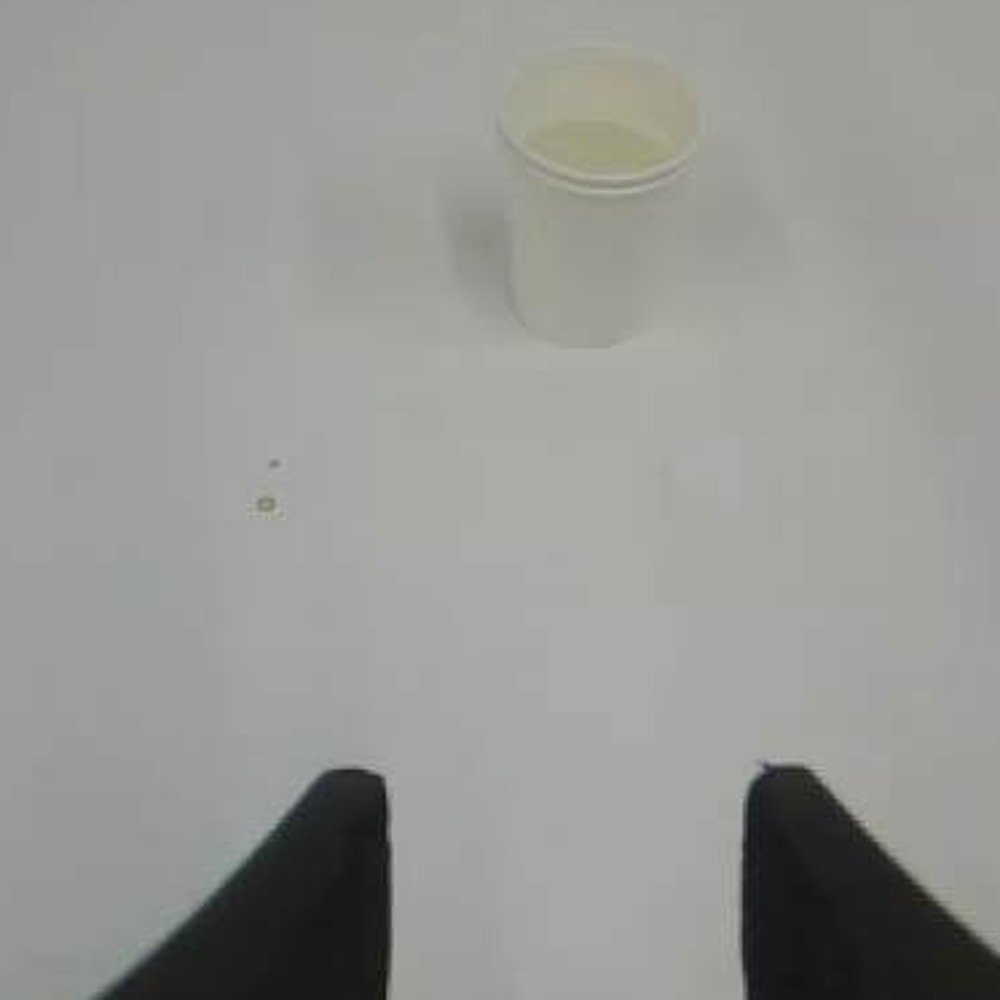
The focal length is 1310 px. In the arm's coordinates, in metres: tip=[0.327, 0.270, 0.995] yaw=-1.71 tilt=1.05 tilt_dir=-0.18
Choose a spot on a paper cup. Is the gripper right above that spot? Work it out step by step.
Paper cup: at (596, 199)
Where the gripper would land: below the image
Error right in the image ≈ 0.024 m
Error up in the image ≈ 0.300 m
Image right, in the arm's axes = (cos(yaw), sin(yaw)) = (cos(-1.71), sin(-1.71)) = (-0.139, -0.990)
Image up, in the arm's axes = (-sin(yaw), cos(yaw)) = (0.990, -0.139)
Move = error right * image right + error up * image up = 0.024 * (-0.139, -0.990) + 0.300 * (0.990, -0.139) = (0.294, -0.065) m
New position = tip + move = (0.327, 0.270) + (0.294, -0.065) = (0.621, 0.205) m
Distance to move = sqrt(0.294^2 + (-0.065)^2) = 0.301 m
Lined up (within 0.02 m)? 0.301 >= 0.02, so no
